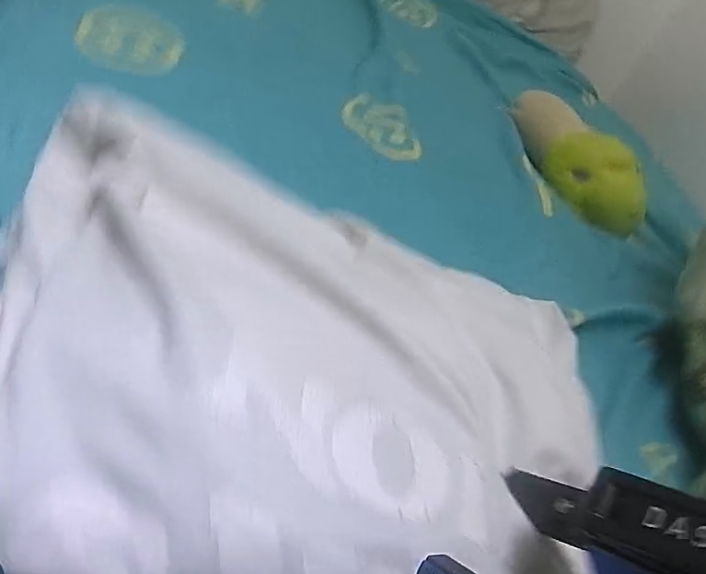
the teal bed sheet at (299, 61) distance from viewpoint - 566 millimetres.
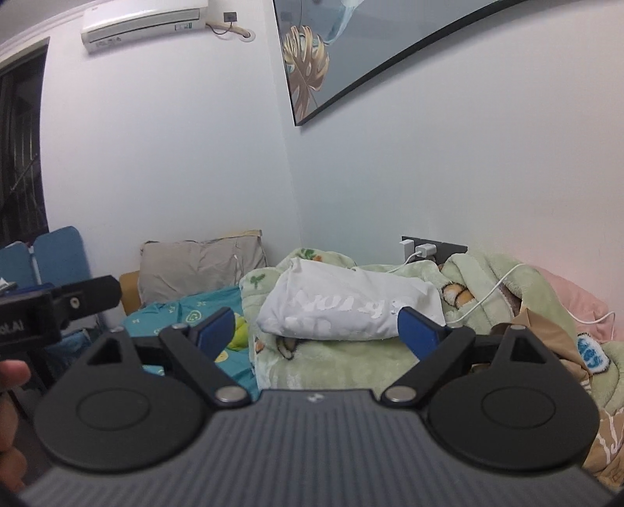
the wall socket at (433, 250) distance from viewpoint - 728 millimetres.
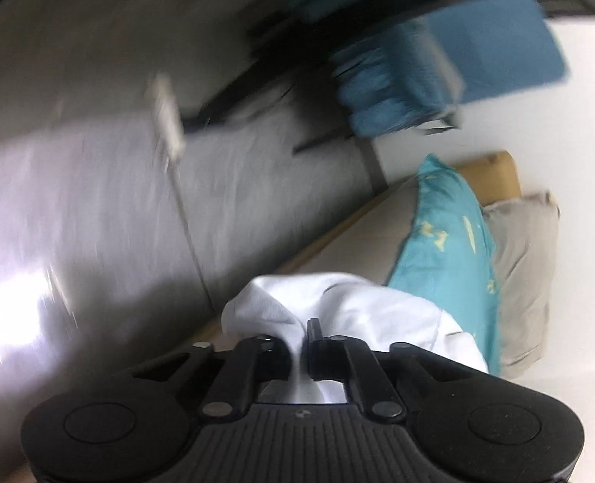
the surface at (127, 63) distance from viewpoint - 413 millimetres.
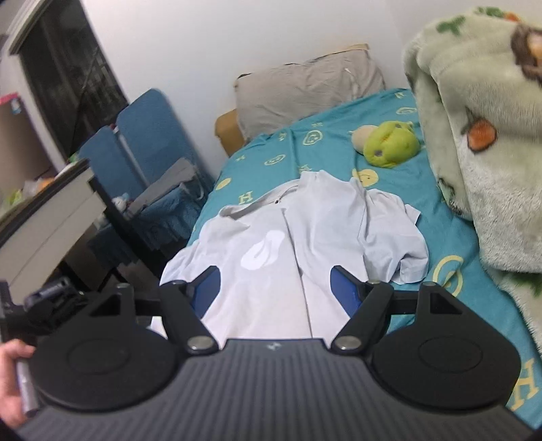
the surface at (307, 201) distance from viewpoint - 475 millimetres.
